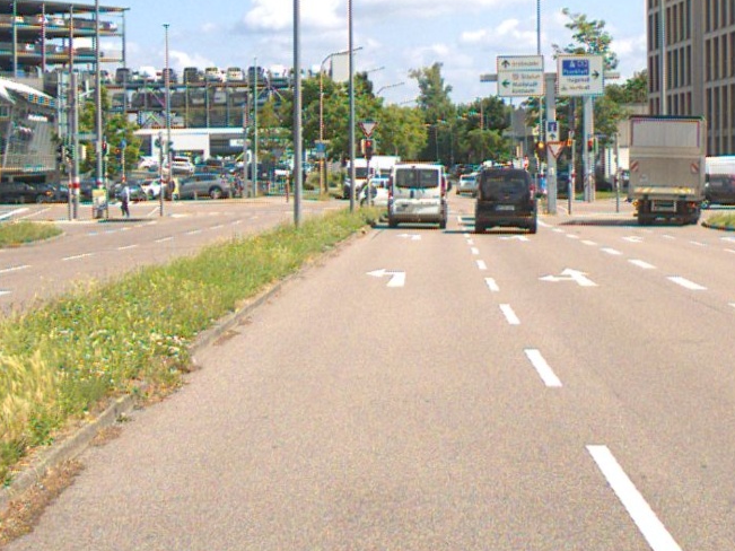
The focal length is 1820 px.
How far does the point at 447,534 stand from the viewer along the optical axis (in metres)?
8.05

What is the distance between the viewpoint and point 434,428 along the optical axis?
11.3 metres

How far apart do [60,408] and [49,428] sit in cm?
59

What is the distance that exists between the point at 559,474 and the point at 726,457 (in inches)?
43.4

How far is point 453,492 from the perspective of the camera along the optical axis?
9138 millimetres

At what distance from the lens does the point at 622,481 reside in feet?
30.6

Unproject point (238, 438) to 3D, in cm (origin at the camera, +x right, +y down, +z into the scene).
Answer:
(-76, 92, 1096)

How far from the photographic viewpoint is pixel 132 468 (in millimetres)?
9826

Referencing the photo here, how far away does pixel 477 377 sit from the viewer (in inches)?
561

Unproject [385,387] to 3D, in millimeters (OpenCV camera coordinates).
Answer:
(140, 793, 13632)

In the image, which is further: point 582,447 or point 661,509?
point 582,447

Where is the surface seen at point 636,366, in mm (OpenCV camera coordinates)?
(2262, 726, 15306)

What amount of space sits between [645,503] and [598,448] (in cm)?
185

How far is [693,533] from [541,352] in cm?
831

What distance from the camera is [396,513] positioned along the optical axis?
28.3 ft

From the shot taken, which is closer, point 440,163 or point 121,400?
point 121,400

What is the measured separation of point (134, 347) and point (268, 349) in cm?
296

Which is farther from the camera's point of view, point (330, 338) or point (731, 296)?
point (731, 296)

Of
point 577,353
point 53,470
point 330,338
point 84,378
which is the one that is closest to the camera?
point 53,470

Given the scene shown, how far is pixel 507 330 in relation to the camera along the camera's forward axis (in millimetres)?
18829

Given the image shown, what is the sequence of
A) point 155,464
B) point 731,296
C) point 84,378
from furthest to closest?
point 731,296, point 84,378, point 155,464

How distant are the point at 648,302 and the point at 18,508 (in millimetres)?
15539

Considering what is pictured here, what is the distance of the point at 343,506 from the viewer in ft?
28.6
